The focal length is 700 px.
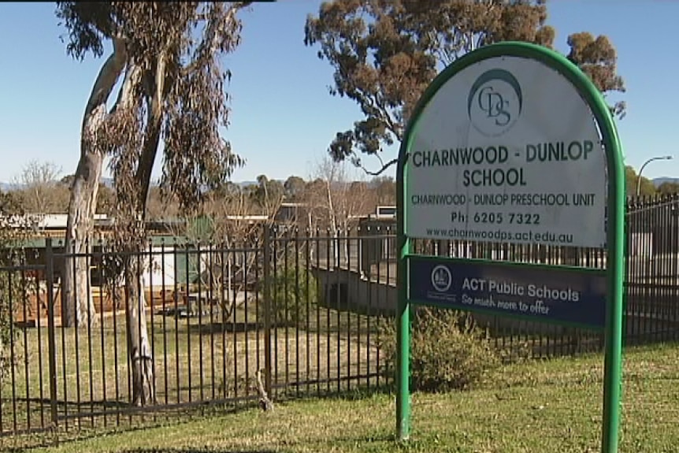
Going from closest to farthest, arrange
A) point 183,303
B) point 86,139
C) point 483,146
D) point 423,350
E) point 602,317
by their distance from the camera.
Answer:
point 602,317, point 483,146, point 423,350, point 86,139, point 183,303

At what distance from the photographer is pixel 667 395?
6086mm

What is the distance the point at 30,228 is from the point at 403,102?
18446 millimetres

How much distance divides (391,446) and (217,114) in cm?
584

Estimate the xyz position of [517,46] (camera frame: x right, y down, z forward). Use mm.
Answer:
(993, -1004, 3920)

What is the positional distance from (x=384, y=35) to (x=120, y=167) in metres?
17.6

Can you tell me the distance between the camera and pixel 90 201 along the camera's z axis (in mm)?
13641

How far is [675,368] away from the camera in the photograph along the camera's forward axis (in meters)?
7.43

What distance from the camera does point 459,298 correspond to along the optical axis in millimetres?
4336

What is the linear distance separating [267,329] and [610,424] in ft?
14.0

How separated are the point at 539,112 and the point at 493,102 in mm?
359

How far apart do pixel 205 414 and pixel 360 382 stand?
185 cm

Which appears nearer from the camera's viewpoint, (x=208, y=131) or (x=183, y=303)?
(x=208, y=131)

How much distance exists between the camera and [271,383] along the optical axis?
7.49m

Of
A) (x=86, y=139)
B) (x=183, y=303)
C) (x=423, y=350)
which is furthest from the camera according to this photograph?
(x=183, y=303)

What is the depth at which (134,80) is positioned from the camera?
9047 millimetres

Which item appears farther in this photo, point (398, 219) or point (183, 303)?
point (183, 303)

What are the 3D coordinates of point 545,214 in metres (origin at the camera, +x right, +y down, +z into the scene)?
(1.11, -0.06, 3.79)

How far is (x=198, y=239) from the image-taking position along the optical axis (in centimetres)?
2047

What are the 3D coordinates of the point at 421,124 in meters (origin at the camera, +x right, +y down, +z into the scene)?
(0.53, -0.66, 4.57)

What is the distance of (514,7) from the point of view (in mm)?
24094

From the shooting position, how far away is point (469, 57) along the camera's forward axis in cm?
425

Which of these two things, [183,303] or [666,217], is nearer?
[666,217]
